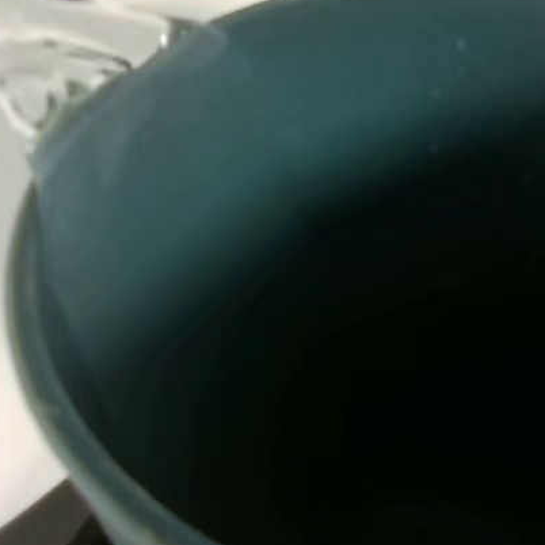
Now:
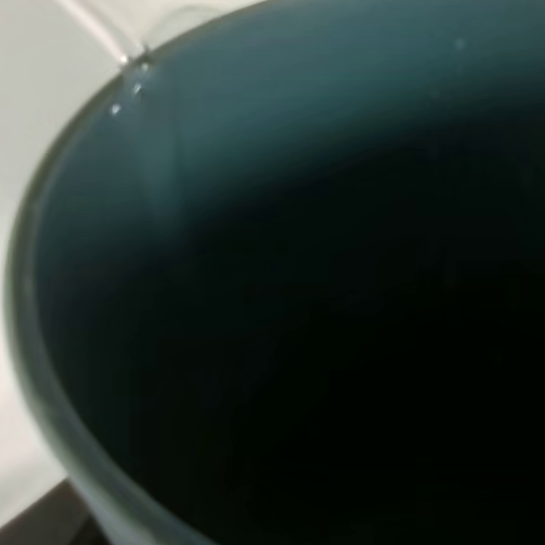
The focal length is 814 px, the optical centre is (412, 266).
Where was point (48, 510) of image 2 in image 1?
on the gripper
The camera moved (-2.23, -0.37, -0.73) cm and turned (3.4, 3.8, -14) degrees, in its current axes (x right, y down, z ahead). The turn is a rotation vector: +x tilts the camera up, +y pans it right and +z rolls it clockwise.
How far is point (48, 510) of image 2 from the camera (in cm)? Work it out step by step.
Match in image 1: it moves with the camera, so can't triangulate
Depth by eye ≈ 8.7 cm
